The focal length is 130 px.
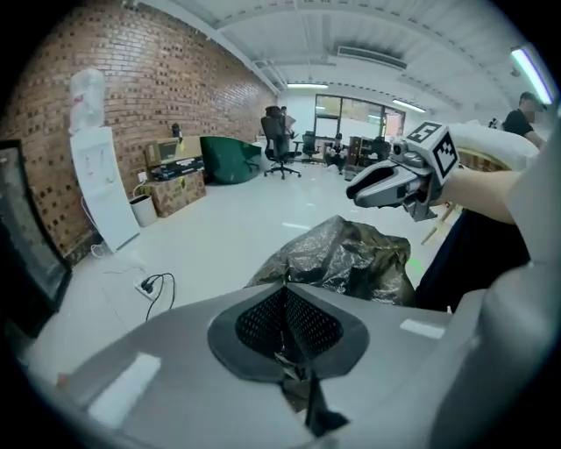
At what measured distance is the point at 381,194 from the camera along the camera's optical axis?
0.16m

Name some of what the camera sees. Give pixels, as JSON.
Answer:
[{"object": "black film", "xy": [349, 258]}]

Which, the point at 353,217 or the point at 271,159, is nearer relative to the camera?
the point at 353,217

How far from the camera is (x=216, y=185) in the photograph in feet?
5.96

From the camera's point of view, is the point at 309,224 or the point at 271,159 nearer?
the point at 309,224

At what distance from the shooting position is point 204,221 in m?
0.98

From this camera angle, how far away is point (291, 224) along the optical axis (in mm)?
1010

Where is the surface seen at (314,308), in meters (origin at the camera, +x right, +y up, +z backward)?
(0.019, -0.055, -0.072)

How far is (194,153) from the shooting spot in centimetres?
119.7

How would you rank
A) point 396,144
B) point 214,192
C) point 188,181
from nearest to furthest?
point 396,144, point 188,181, point 214,192

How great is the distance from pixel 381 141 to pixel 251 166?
12.337ft

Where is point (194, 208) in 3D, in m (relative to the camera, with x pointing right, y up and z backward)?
(-0.882, 0.114, -1.171)

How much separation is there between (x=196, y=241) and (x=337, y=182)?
225.9 cm

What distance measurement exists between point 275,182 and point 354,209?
3.952 feet

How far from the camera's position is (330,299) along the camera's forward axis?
0.244ft

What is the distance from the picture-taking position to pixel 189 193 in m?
1.24

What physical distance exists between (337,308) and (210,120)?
2.56 meters

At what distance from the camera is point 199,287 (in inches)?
20.11
